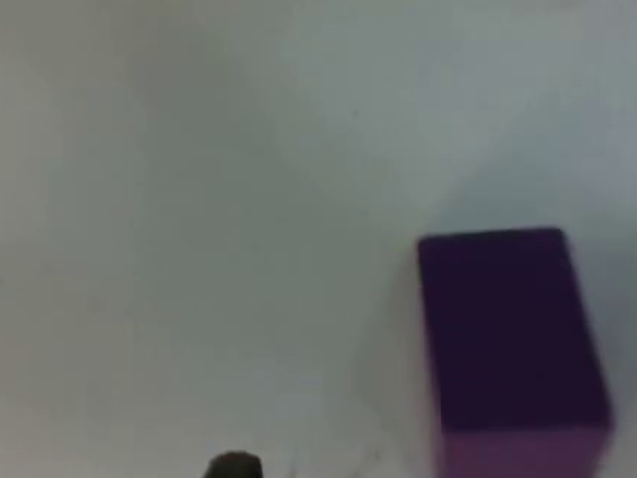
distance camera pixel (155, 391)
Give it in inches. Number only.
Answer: 7.5
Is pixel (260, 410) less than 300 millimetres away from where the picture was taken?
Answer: Yes.
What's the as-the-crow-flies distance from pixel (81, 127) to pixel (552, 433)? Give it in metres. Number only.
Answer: 0.110
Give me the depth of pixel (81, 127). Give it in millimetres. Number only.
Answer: 186
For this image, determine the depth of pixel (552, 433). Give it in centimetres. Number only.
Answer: 15.3
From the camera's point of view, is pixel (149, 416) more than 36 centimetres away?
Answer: No.
